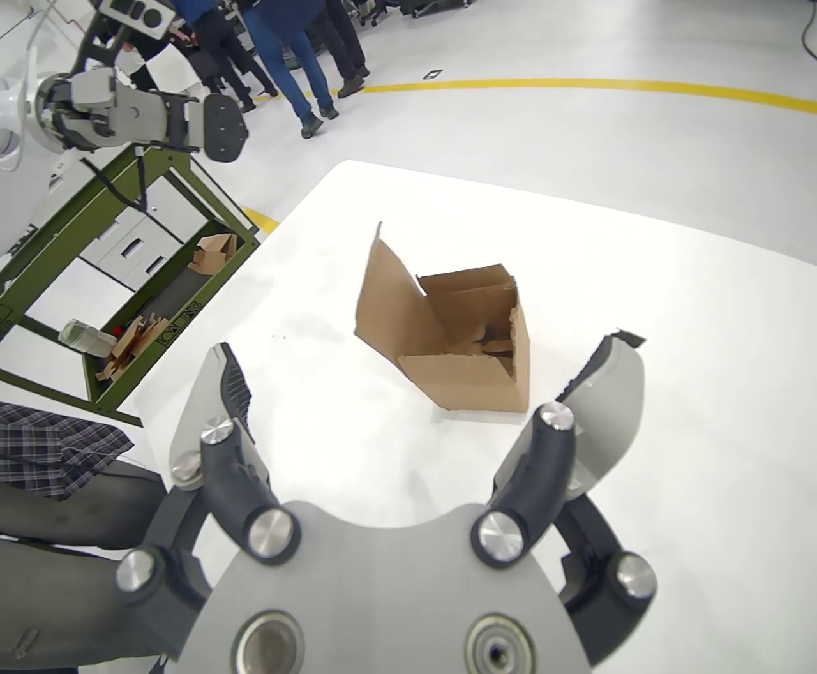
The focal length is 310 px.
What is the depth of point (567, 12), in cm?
166.1
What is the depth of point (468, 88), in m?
1.592
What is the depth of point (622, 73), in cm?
123.8
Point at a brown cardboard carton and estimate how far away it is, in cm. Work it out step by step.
Position in the image: (217, 251)
Edge pixels: (204, 275), (223, 233)
Apparent size = √((223 − 204)² + (275 − 233)²) = 46 px
Actual size ≈ 14.2 cm
Distance from the camera = focal length × actual size / apparent size = 310 × 14.2 / 46 = 95.7 cm
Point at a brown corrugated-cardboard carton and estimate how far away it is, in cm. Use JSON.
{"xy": [457, 337], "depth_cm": 30.4}
